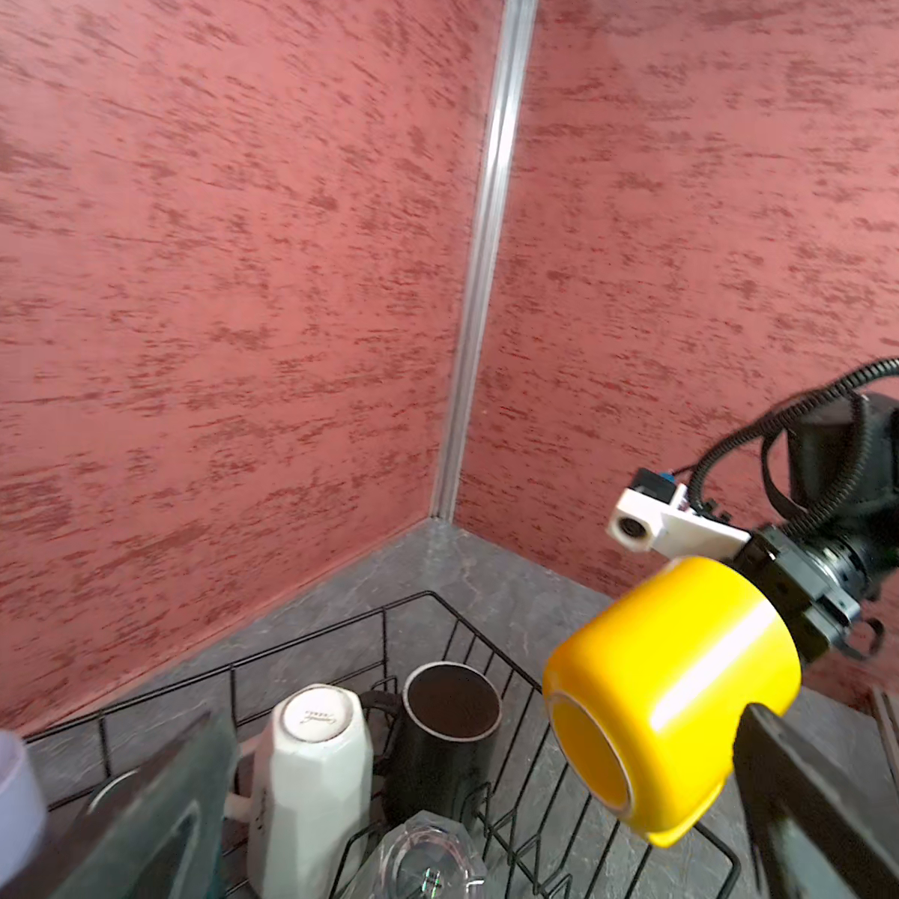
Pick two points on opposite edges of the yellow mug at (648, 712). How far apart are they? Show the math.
Real size ≈ 11.3 cm
Endpoints: (583, 778), (764, 597)
Apparent size = √((764 - 583)² + (778 - 597)²) = 256 px
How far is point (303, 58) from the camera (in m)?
0.489
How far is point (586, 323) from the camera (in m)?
0.825
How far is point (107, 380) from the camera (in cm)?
42.1
